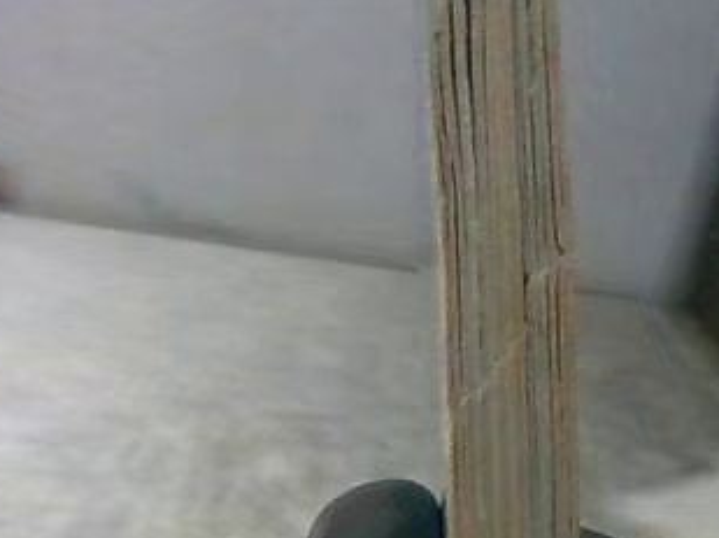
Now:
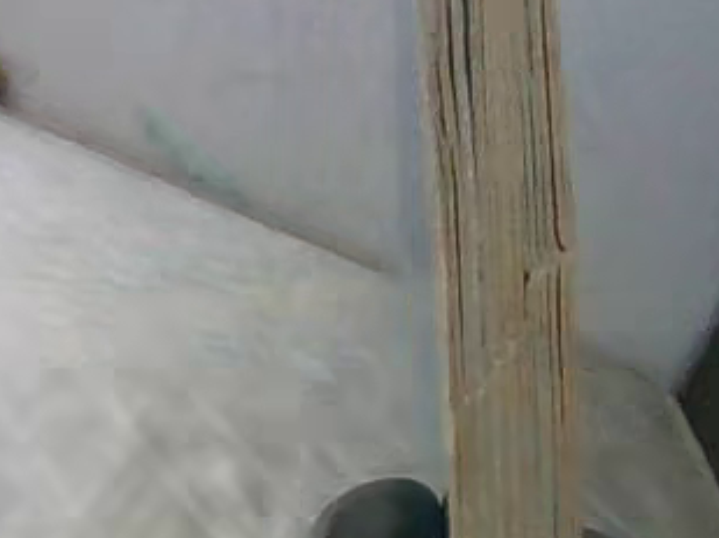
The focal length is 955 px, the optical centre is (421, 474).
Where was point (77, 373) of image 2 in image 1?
[128, 412]
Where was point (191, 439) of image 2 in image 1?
[240, 443]
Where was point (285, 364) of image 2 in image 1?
[305, 363]
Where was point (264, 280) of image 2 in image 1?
[268, 297]
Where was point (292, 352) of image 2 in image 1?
[309, 352]
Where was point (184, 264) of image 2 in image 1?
[195, 300]
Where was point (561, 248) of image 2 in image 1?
on the gripper
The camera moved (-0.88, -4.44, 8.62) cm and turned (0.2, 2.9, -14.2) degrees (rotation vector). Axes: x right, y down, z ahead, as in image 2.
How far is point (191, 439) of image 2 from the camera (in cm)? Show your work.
In image 1: (240, 443)
Lens distortion: small
Corrected for the turn = (240, 443) rotated by (-0.2, -2.9, 14.2) degrees = (203, 396)
Disparity in y = 396 − 439 = -43 px
Pixels from centre = 396 − 474 = -78 px
Depth = (focal length × move down − pixels from centre × move ahead) ÷ disparity = (955 × (-4.44) − (-78) × 8.62) ÷ (-43) = (-4240.2 − (-672.36)) ÷ (-43) = -3567.84 ÷ (-43) = 83.0 cm
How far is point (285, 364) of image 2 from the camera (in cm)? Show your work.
In image 1: (305, 363)
Lens distortion: small
Corrected for the turn = (305, 363) rotated by (-0.2, -2.9, 14.2) degrees = (287, 334)
Disparity in y = 334 − 364 = -30 px
Pixels from centre = 334 − 474 = -140 px
Depth = (focal length × move down − pixels from centre × move ahead) ÷ disparity = (955 × (-4.44) − (-140) × 8.62) ÷ (-30) = (-4240.2 − (-1206.8)) ÷ (-30) = -3033.4 ÷ (-30) = 101.1 cm
